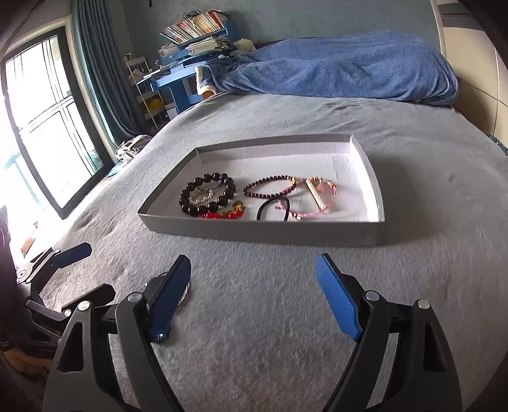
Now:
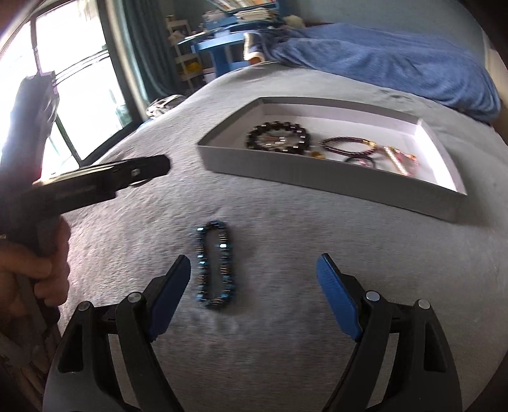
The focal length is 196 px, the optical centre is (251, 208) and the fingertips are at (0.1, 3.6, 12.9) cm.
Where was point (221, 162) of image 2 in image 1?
[158, 226]
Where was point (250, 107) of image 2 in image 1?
[187, 160]
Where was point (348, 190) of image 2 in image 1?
[256, 239]
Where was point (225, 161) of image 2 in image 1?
[160, 225]
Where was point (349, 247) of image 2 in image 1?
[253, 292]
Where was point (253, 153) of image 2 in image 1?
[176, 220]
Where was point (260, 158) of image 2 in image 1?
[181, 223]
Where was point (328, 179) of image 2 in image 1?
[236, 234]
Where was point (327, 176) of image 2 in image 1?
[234, 232]
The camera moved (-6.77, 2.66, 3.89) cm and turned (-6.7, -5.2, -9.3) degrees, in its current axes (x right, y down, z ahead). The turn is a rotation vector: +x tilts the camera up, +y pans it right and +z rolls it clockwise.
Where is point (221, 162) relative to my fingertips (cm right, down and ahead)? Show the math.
Match in image 1: (158, 226)
Lens distortion: too large to triangulate
Estimated depth ≈ 20.5 cm
Right of the camera ≈ -3.2 cm
Down from the camera ≈ -5.0 cm
Offset = (right, down, depth) − fingertips = (-3.2, -5.0, 20.5) − (0.1, 3.6, 12.9) = (-3.3, -8.6, 7.6) cm
Would closing now pinch that exact spot? no
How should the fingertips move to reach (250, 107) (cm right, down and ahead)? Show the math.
Match in image 1: (187, 160)
Lens distortion: too large to triangulate
Estimated depth ≈ 29.6 cm
Right of the camera ≈ -0.2 cm
Down from the camera ≈ -16.9 cm
Offset = (right, down, depth) − fingertips = (-0.2, -16.9, 29.6) − (0.1, 3.6, 12.9) = (-0.3, -20.5, 16.7) cm
Would closing now pinch that exact spot? no
